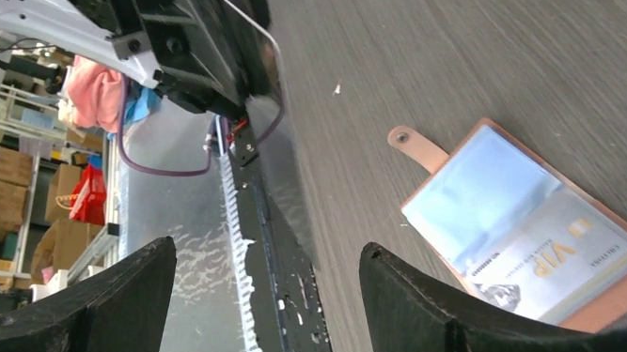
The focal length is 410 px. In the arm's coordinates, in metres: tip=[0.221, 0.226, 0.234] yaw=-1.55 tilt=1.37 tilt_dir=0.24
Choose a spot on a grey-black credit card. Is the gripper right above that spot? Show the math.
Grey-black credit card: pixel (568, 252)
Spot straight below the gripper: (493, 306)
Gap right in the image ≈ 0.057 m
Gap up in the image ≈ 0.027 m
Image right, in the arm's axes = (cos(yaw), sin(yaw)) = (cos(-1.55), sin(-1.55)) = (0.021, -1.000)
Image up, in the arm's axes = (-sin(yaw), cos(yaw)) = (1.000, 0.021)
Move = gap right * image right + gap up * image up = 0.057 * (0.021, -1.000) + 0.027 * (1.000, 0.021) = (0.028, -0.056) m
Goal = tip + move = (0.221, 0.226) + (0.028, -0.056) = (0.249, 0.170) m
Length of the move = sqrt(0.028^2 + (-0.056)^2) = 0.063 m
Lined up (within 0.02 m)? 0.063 >= 0.02, so no
